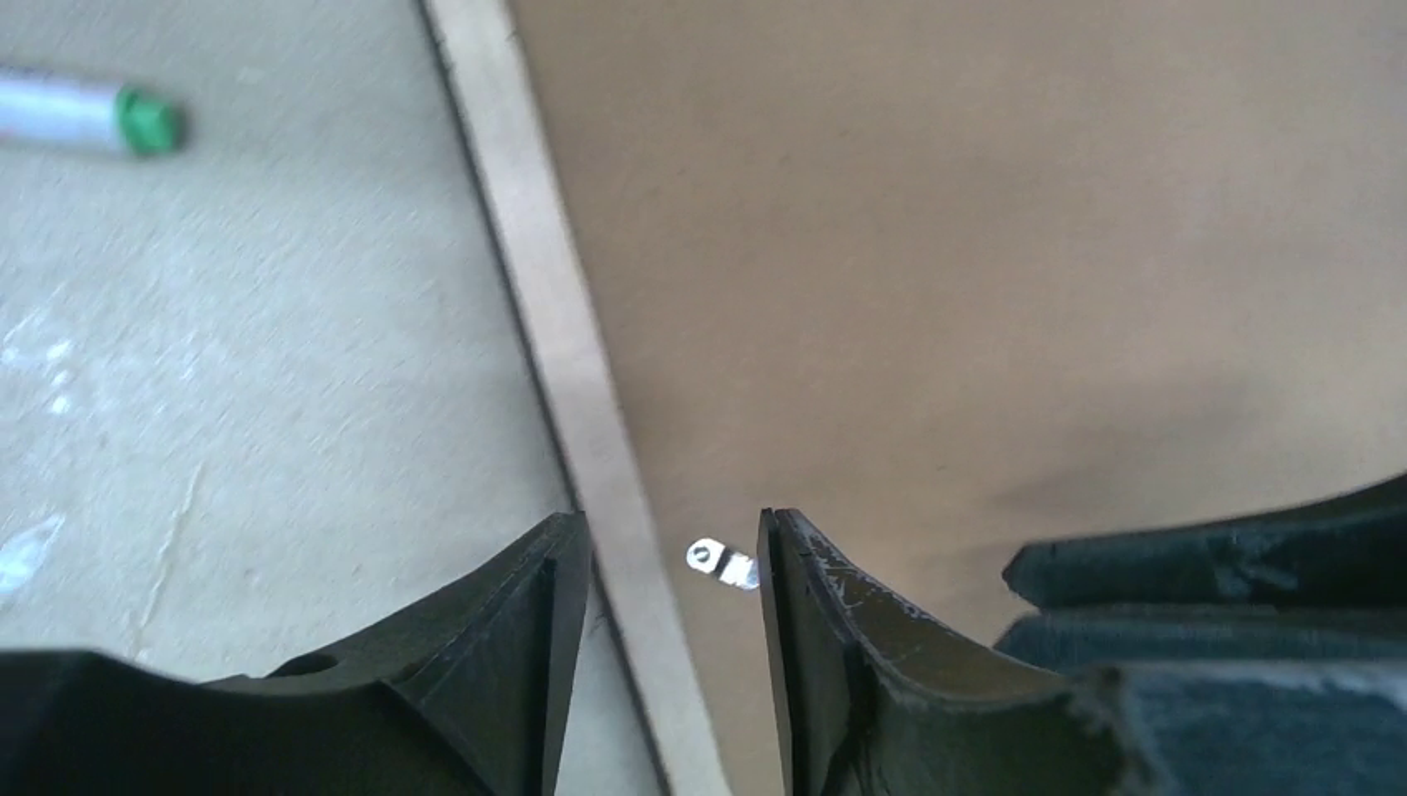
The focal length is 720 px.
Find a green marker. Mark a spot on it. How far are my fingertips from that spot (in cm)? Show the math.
Where the fingertips would meet: pixel (676, 525), depth ≈ 14.8 cm
Green marker: pixel (110, 116), depth ≈ 13.0 cm
Ahead = object depth - fingertip depth = 13.0 - 14.8 = -1.8 cm
Right of the fingertips ≈ -10.4 cm
Down from the fingertips ≈ -7.8 cm
Distance = sqrt(ahead^2 + right^2 + down^2) = sqrt((-1.8)^2 + (-10.4)^2 + (-7.8)^2) = 13.1 cm
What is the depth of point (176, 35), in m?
0.142
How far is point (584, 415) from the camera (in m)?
0.183
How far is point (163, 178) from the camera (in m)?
0.143
